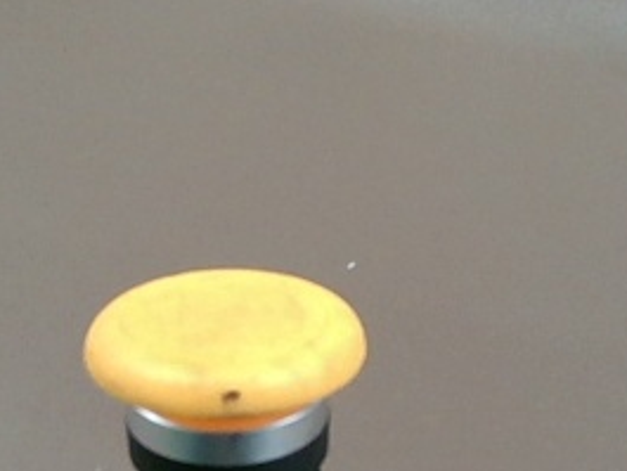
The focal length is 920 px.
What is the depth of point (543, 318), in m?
0.28
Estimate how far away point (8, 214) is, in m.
0.30
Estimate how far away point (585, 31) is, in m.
0.42
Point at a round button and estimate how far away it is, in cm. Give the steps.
Pixel: (218, 349)
Edges: (86, 350), (365, 350)
Size in pixels = 365 - 86 = 279 px
Physical size ≈ 3.7 cm
Depth = focal length × physical size / size in pixels = 920 × 3.7 / 279 = 12.2 cm
